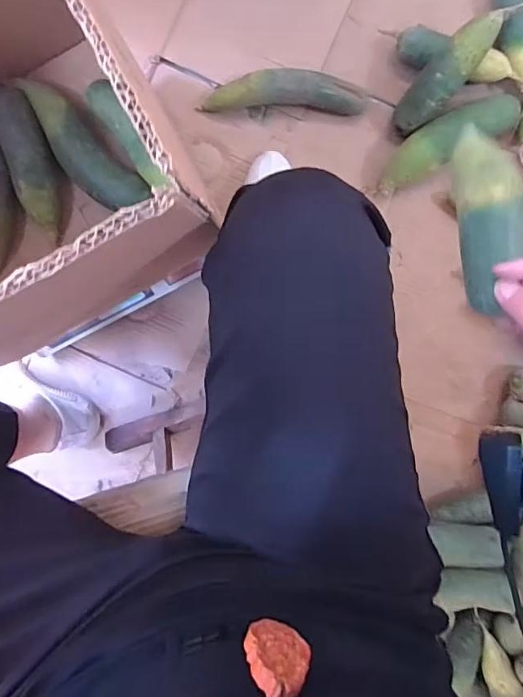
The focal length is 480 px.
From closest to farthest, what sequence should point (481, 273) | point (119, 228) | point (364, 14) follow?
point (119, 228)
point (481, 273)
point (364, 14)

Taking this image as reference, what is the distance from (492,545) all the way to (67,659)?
0.638 meters

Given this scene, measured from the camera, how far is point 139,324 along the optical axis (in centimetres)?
77.1

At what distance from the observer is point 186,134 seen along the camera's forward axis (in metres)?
0.723

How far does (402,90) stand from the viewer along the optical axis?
0.707 metres

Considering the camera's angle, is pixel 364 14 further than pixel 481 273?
Yes

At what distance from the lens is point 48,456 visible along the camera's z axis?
84.0 cm

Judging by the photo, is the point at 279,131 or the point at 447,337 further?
the point at 447,337

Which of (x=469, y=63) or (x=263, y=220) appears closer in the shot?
(x=263, y=220)

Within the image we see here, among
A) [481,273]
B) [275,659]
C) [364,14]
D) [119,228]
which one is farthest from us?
[364,14]

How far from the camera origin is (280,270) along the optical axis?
0.339 metres

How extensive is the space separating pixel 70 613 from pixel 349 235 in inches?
13.68

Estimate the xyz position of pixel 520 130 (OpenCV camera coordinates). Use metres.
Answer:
(0.397, -0.343, 0.716)

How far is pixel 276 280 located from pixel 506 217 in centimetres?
19.4

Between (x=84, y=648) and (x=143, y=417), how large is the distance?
0.462 meters

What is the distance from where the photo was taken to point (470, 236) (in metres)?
0.391

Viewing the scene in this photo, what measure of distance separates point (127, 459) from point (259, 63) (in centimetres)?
67.2

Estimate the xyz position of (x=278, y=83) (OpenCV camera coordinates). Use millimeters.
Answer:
(24, -390, 660)

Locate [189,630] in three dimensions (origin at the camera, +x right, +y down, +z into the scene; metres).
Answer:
(-0.046, 0.172, 0.325)

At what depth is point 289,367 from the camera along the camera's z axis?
0.350 m

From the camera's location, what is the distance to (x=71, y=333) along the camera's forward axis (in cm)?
75.2

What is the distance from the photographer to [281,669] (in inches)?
10.31

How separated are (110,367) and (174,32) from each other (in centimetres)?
53.5
